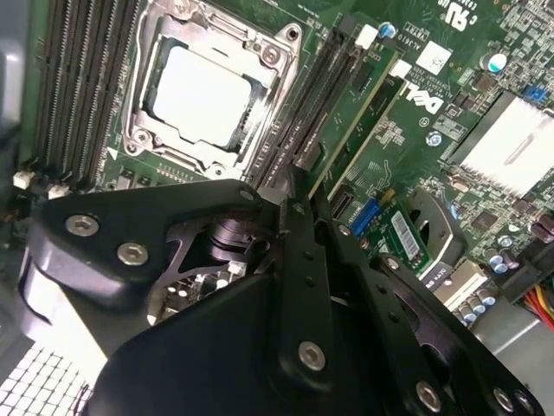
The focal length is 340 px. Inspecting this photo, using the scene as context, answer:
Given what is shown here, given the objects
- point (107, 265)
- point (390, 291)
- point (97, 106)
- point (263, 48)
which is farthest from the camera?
point (97, 106)

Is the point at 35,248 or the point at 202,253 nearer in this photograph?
the point at 35,248

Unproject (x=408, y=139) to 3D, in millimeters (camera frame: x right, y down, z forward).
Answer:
(73, -37, 188)

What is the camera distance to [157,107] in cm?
18.0

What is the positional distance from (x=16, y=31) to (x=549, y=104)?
0.883 ft

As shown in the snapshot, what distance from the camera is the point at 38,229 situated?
0.067 meters

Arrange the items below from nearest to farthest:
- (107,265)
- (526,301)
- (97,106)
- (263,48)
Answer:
(107,265) → (263,48) → (97,106) → (526,301)

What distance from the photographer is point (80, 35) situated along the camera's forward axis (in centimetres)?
16.8

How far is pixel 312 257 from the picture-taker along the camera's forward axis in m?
0.094

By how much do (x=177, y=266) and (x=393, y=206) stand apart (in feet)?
0.423

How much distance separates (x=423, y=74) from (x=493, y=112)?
0.134 ft

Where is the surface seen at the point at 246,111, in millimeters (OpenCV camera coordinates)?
(-15, -49, 179)

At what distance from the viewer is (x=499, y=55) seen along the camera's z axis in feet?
0.517

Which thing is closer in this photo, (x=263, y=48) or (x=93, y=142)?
(x=263, y=48)

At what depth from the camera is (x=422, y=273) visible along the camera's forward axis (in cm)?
14.5

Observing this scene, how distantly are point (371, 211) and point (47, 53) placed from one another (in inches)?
7.60

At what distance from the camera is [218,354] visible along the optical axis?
2.48 inches

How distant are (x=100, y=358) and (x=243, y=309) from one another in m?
0.029

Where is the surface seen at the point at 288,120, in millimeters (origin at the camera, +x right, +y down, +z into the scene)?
(7, -46, 184)

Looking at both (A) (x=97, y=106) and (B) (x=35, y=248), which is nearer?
(B) (x=35, y=248)

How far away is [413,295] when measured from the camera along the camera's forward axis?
10.7 cm

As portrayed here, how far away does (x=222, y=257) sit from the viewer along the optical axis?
10.8cm

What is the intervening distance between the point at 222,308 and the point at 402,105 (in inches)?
5.95
